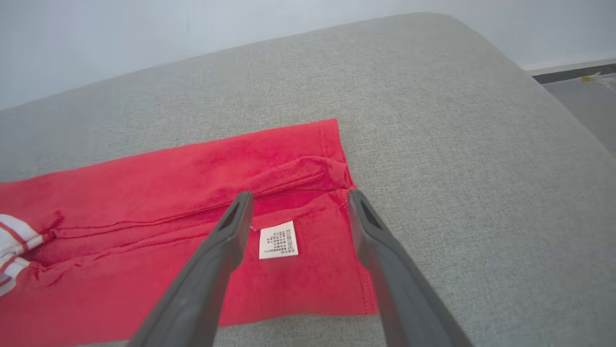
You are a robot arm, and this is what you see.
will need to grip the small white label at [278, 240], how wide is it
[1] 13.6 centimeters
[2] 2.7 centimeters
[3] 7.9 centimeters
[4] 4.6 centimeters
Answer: [2] 2.7 centimeters
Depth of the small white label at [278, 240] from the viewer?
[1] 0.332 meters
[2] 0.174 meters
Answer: [2] 0.174 meters
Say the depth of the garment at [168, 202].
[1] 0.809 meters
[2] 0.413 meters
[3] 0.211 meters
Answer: [3] 0.211 meters
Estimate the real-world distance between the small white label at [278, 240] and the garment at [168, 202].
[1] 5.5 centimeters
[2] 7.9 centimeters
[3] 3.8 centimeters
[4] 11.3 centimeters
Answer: [4] 11.3 centimeters
